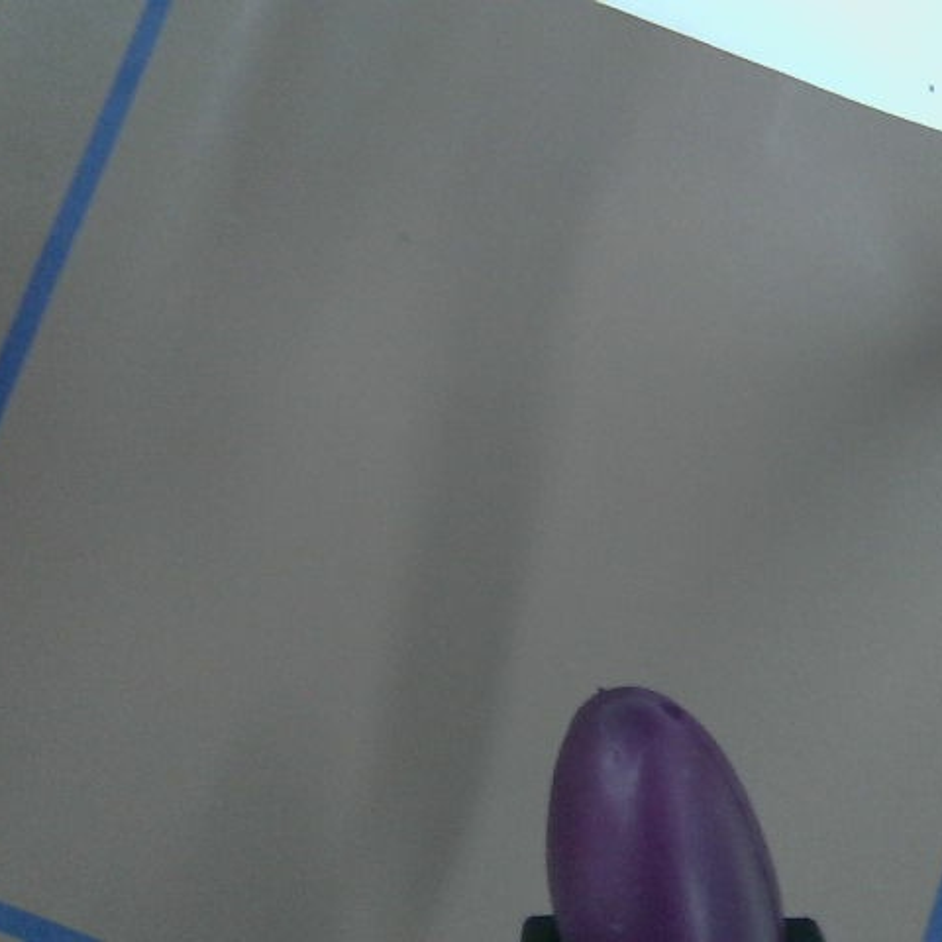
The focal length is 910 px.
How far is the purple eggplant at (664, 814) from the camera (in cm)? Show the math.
Actual span ≈ 3.4 cm
Edges: (550, 814), (752, 814)
Apparent span = 752 − 550 = 202 px
Distance from the camera = focal length × actual span ÷ apparent span = 910 × 3.4 ÷ 202 = 15.3 cm
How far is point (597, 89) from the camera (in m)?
0.363
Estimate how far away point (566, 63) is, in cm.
36.3
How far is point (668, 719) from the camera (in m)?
0.156
